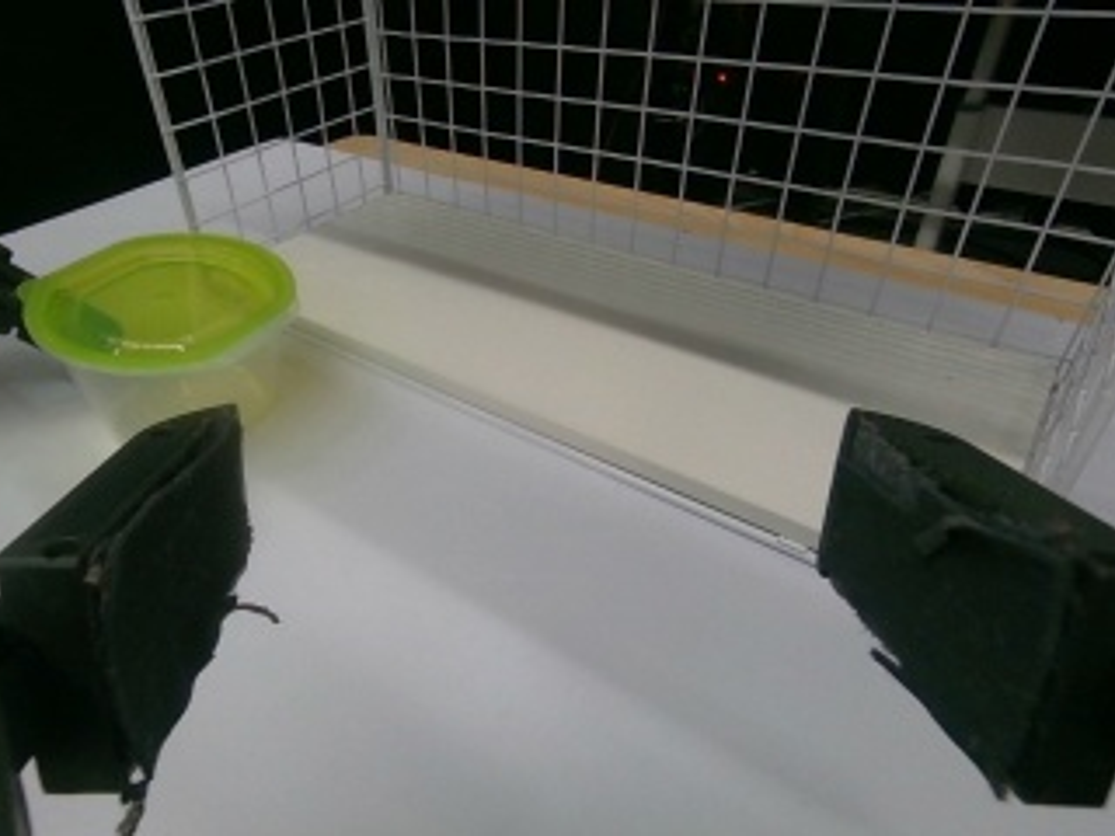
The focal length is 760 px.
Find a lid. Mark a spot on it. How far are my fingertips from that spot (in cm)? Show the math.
Where the fingertips would meet: pixel (518, 475), depth ≈ 11.2 cm
Lid: pixel (165, 301), depth ≈ 35.3 cm
Ahead = object depth - fingertip depth = 35.3 - 11.2 = 24.1 cm
Right of the fingertips ≈ -14.5 cm
Down from the fingertips ≈ -6.4 cm
Distance = sqrt(ahead^2 + right^2 + down^2) = sqrt(24.1^2 + (-14.5)^2 + (-6.4)^2) = 28.8 cm
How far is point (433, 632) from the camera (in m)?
0.246
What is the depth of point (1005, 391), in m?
0.304
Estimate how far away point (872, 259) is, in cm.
44.7
